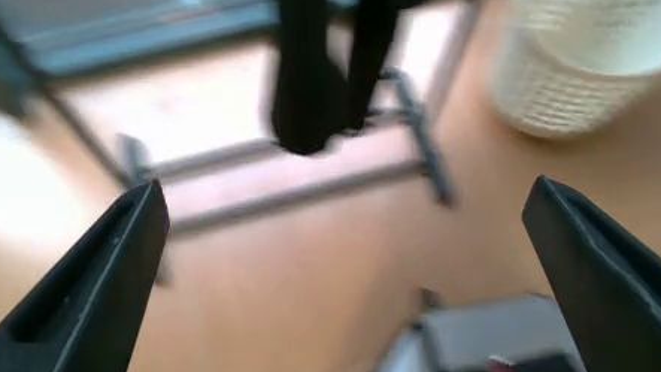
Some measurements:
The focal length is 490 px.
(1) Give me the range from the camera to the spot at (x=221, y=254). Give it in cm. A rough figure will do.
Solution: 119
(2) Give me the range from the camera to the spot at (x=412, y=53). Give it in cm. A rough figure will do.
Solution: 145
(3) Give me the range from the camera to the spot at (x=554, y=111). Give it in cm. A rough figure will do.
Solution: 120
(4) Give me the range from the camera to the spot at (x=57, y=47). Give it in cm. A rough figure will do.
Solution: 139
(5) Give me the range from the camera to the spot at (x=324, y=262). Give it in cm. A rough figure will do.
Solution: 119
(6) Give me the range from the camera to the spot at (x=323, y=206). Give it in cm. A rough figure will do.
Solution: 125
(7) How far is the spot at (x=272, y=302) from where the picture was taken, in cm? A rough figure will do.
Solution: 114
